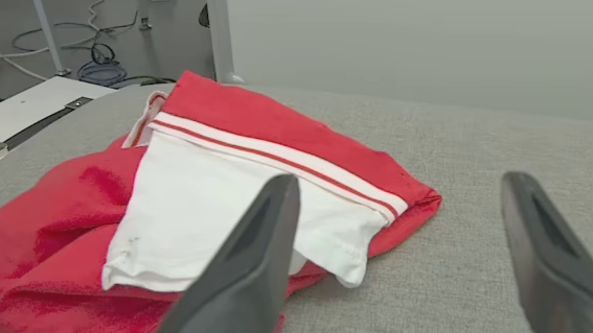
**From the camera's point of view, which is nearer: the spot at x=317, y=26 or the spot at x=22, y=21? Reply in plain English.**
That would be the spot at x=317, y=26.

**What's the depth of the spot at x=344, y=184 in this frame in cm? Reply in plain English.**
Depth: 29.5 cm.

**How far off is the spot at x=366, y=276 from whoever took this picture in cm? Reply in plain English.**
It's roughly 27.8 cm from the lens.

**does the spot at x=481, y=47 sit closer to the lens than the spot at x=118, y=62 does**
yes

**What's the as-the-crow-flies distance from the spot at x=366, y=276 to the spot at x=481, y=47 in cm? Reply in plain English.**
About 48.0 cm, straight-line.

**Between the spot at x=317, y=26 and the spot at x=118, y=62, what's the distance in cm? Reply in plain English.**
They're about 93.3 cm apart.

